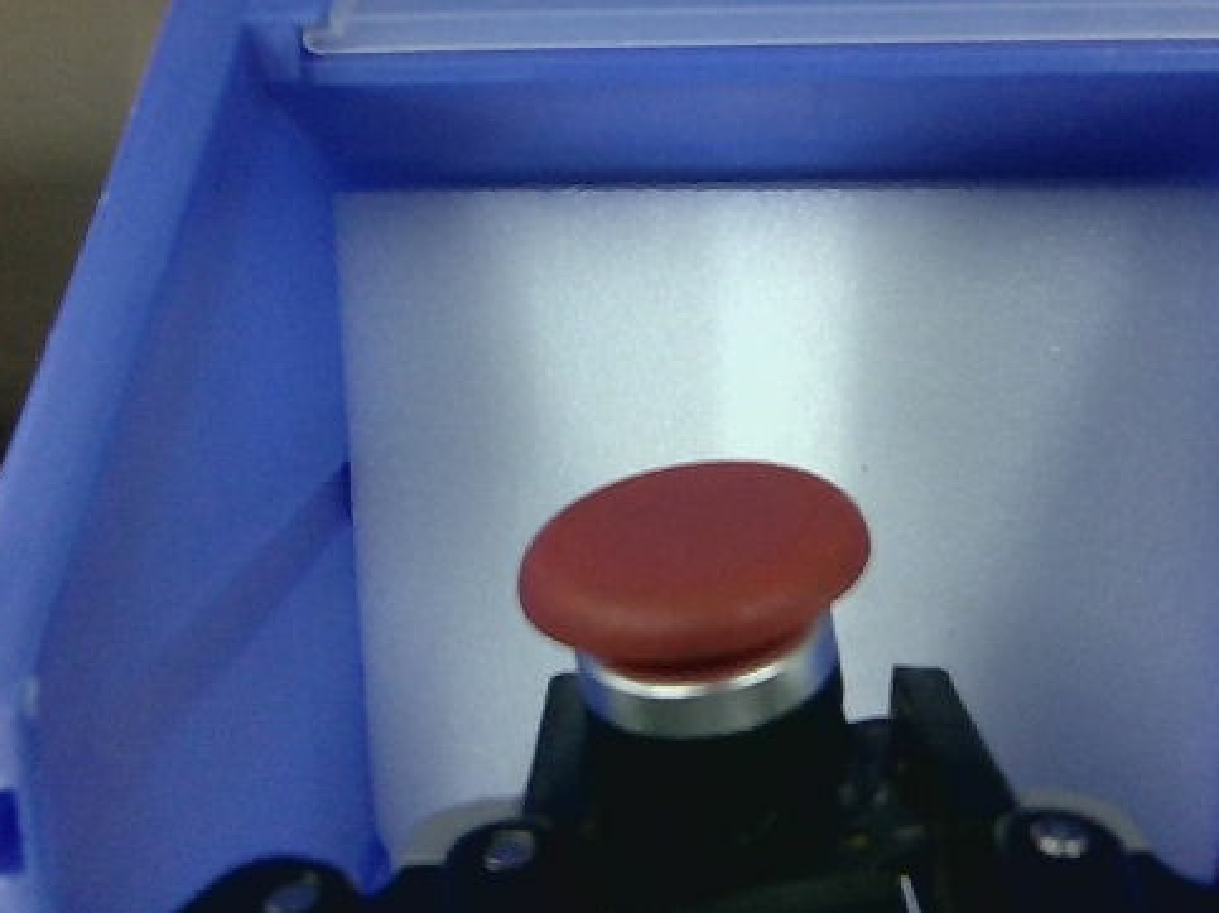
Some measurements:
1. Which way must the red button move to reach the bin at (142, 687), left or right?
Left
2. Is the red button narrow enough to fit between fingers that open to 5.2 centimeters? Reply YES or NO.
YES
